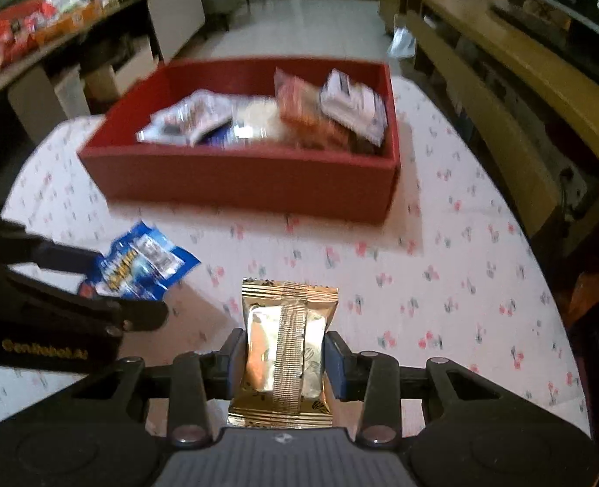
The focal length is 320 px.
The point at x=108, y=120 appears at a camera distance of 28.1 cm.
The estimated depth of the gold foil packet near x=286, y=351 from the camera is 13.0 cm.
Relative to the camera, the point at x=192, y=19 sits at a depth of 116.5 cm.
